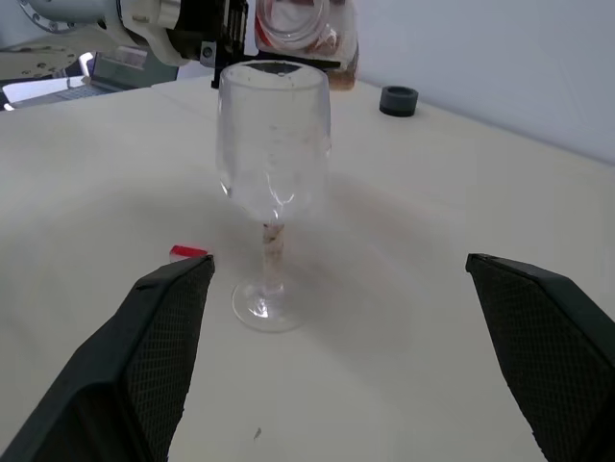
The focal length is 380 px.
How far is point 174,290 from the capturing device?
0.076 m

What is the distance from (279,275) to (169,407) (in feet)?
0.752

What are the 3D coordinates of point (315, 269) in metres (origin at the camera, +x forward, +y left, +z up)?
(0.343, -0.012, -0.035)

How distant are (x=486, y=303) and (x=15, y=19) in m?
0.344

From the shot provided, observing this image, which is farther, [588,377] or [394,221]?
[394,221]

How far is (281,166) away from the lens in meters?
0.226

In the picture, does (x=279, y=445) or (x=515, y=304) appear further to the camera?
(x=279, y=445)

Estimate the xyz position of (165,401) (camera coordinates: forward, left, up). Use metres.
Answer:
(0.069, 0.025, -0.031)

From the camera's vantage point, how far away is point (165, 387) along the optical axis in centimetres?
6.9

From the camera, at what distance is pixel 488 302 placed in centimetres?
9.4

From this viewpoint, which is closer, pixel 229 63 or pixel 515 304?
pixel 515 304

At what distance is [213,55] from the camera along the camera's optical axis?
0.261 meters

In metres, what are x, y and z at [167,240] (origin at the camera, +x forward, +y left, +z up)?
(0.365, 0.130, -0.010)

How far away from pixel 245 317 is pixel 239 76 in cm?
17.6

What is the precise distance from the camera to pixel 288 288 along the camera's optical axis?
0.323 meters

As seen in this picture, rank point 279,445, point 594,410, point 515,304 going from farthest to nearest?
point 279,445 → point 515,304 → point 594,410

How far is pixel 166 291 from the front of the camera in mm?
73

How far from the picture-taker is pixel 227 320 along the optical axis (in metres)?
0.294

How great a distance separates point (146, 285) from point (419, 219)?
0.375 metres

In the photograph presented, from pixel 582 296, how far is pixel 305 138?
17.4 cm

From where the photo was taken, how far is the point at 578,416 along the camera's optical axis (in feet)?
0.206

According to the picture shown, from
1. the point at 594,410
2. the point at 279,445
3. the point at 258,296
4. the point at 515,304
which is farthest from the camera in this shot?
the point at 258,296

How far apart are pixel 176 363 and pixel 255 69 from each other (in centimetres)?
18.9
